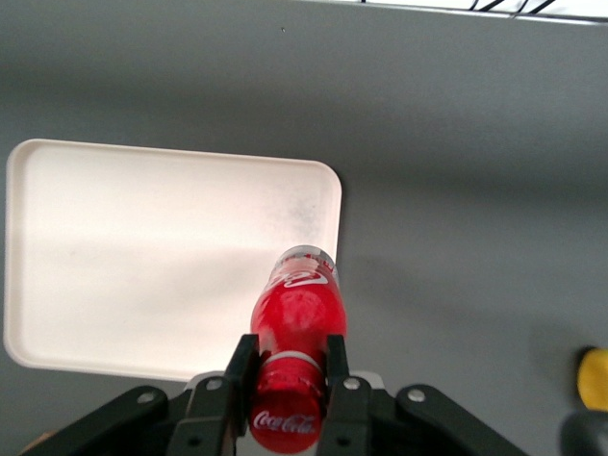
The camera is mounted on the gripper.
Operator: Pick the farther one: the spot at x=140, y=154 or the coke bottle.
Robot: the spot at x=140, y=154
Operator: The spot at x=488, y=58 is how far from the camera?
Robot: 40.6 centimetres
